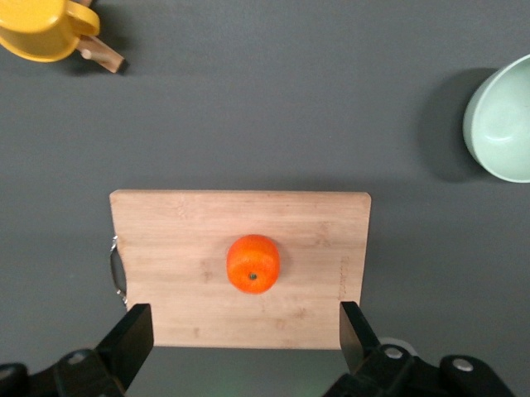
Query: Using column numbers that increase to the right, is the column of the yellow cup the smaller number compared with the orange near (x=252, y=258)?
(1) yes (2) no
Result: (1) yes
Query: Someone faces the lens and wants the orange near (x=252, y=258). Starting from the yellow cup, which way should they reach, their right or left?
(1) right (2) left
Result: (2) left
